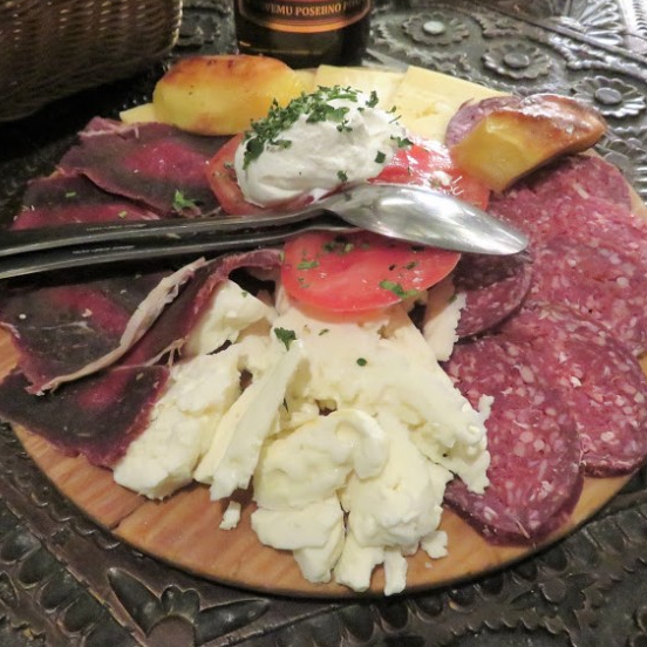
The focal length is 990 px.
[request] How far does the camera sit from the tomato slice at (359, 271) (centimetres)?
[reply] About 36 centimetres from the camera.
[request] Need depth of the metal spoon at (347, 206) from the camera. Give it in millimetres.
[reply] I'd say 373 millimetres.
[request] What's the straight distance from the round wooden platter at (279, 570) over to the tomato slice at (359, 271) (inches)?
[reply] Roughly 4 inches.
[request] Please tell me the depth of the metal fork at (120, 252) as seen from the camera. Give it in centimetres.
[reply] 38 centimetres, roughly.
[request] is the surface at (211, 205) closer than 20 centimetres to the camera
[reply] No
